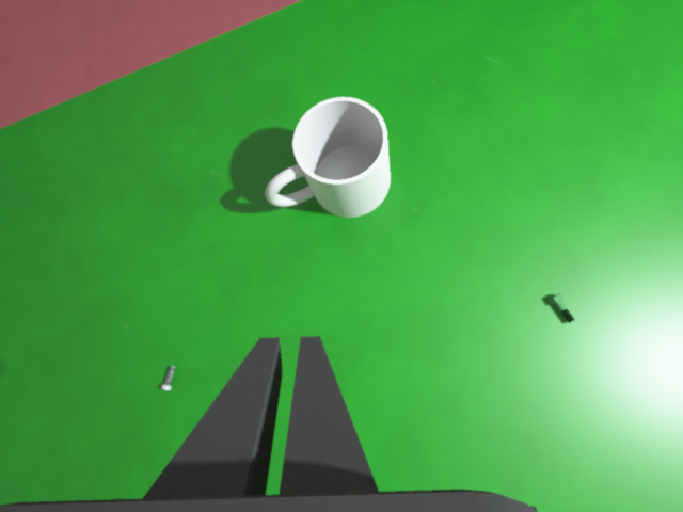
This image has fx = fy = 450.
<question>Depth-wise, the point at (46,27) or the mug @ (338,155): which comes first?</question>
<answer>the mug @ (338,155)</answer>
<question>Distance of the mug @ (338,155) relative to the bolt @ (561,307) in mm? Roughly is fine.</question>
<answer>230 mm</answer>
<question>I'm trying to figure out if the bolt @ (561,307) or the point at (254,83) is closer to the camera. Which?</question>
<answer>the bolt @ (561,307)</answer>
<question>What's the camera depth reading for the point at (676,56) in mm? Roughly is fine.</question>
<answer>400 mm</answer>
